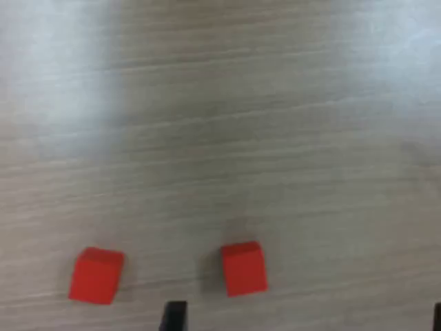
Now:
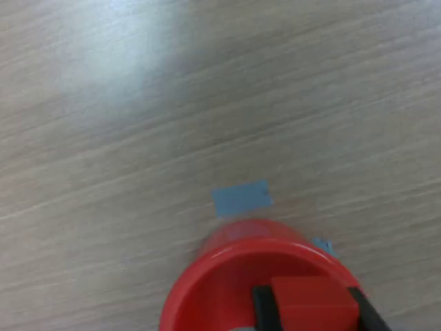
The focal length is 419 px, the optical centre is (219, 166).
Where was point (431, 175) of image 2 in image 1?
[31, 290]
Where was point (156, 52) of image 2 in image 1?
out of view
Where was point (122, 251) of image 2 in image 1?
out of view
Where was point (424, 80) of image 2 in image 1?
[32, 205]
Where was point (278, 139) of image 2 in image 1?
out of view
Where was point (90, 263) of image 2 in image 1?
out of view
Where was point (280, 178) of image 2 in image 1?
out of view
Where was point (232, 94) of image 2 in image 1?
out of view
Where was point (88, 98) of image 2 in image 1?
out of view
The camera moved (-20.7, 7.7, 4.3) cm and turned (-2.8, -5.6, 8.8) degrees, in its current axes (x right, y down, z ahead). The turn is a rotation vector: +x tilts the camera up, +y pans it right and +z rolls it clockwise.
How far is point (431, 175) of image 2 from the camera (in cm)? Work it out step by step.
Same point in image 1: (31, 290)
Lens distortion: small
Corrected for the turn = (31, 290) rotated by (2.8, 5.6, -8.8) degrees = (99, 287)
Parallax in x = 99 - 431 = -332 px
Pixels from centre = 99 - 219 = -120 px
Depth = (focal length * move right - pixels from centre * move ahead) / parallax = (419 * (-20.7) - (-120) * 4.3) / (-332) = (-8673.3 - (-516)) / (-332) = -8157.3 / (-332) = 24.6 cm
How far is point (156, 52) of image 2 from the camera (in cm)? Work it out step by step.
Same point in image 1: out of view, so can't triangulate
Estimated depth ~ 24.5 cm
